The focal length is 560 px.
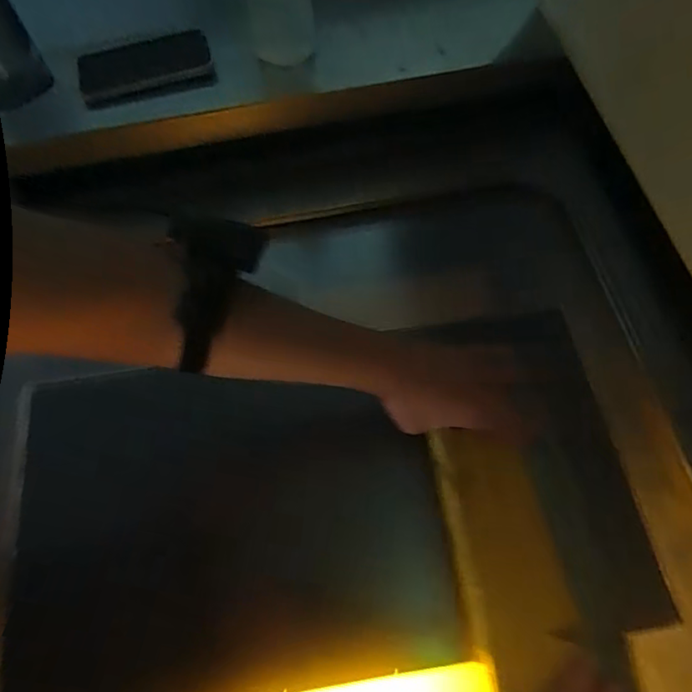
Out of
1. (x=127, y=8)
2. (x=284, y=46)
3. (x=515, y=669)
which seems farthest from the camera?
(x=127, y=8)

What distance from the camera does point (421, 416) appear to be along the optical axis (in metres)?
0.53

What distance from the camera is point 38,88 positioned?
648 mm

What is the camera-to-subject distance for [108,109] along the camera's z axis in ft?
2.03

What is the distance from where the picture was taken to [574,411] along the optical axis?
53.7cm

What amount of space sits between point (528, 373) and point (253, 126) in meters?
0.41

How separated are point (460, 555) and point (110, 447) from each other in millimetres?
441

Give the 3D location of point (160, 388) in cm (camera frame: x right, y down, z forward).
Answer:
(-23.0, 5.2, 69.6)

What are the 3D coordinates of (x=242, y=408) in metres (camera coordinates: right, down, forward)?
(-0.131, 0.079, 0.711)

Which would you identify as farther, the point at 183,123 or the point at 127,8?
the point at 127,8

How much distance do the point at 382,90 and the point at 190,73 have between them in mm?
212

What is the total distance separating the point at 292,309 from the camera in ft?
1.55

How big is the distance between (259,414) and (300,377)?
0.849 feet

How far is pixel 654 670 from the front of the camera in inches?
23.40

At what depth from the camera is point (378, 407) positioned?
702 mm

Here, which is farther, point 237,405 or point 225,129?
point 237,405

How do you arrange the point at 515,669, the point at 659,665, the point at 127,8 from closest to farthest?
the point at 515,669 → the point at 659,665 → the point at 127,8

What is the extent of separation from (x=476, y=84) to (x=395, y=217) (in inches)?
6.80

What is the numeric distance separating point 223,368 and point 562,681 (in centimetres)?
37.1

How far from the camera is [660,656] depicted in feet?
1.95

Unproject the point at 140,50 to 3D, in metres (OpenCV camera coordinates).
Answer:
(-0.230, -0.331, 0.628)

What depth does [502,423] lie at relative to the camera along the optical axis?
53.5 cm

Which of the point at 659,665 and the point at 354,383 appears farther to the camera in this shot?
the point at 659,665
